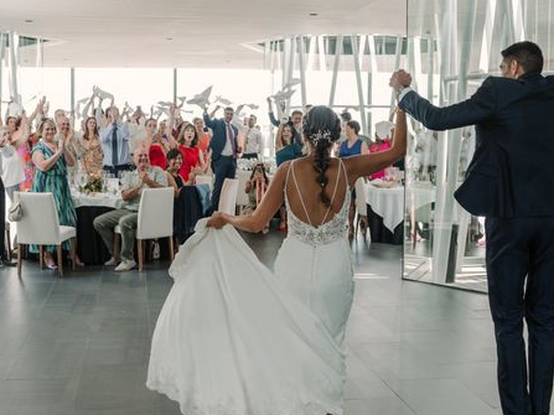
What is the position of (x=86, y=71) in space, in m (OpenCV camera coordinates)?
(-7.56, -5.40, 33.60)

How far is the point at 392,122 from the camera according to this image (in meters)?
14.2

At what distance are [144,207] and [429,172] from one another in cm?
315

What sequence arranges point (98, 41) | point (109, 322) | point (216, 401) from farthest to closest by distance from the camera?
point (98, 41), point (109, 322), point (216, 401)

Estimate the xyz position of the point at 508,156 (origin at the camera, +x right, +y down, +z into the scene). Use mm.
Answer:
(1026, -225, 3764)

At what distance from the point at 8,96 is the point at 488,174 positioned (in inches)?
653

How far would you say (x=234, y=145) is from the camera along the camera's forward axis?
1334 cm

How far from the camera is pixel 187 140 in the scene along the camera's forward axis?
1186 cm

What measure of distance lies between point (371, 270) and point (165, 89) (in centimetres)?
2531

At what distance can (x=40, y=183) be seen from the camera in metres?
9.42

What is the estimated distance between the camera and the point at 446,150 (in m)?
8.60

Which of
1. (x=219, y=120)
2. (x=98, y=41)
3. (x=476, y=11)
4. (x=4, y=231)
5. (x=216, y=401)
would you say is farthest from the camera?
(x=98, y=41)

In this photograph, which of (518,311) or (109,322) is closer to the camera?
(518,311)

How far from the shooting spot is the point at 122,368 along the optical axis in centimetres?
546

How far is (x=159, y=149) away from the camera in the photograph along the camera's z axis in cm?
1033

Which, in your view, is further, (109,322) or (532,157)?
(109,322)

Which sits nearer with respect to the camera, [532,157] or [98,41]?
[532,157]

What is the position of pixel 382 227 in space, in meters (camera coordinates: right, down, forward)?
(1.53, 0.29, 12.34)

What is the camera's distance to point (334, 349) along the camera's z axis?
373 centimetres

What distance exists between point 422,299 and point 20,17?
10.7 m

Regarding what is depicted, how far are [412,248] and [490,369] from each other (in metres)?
3.59

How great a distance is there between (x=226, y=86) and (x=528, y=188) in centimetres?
2893

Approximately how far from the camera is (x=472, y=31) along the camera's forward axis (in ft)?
27.0
